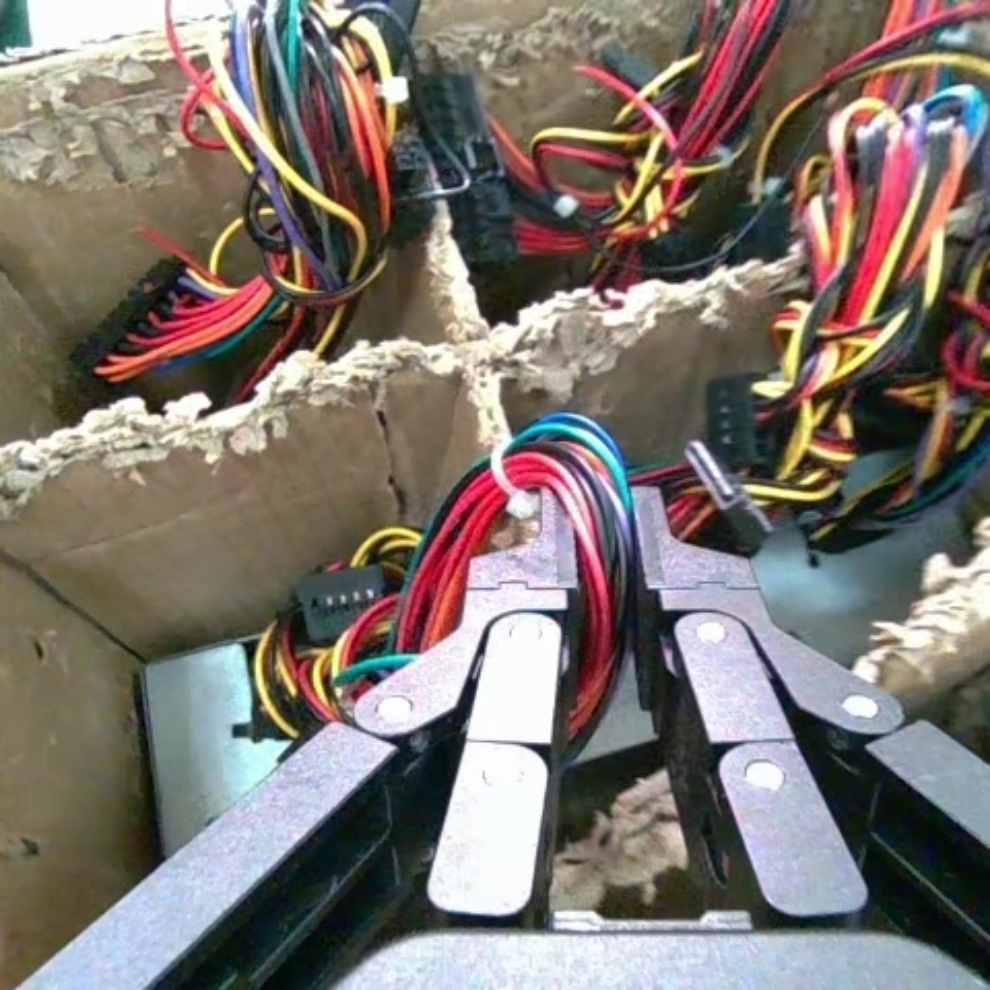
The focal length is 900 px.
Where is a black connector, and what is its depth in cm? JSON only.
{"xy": [151, 293], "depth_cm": 23.1}
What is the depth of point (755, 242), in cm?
23.2
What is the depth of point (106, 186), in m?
0.23
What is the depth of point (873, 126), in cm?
17.4
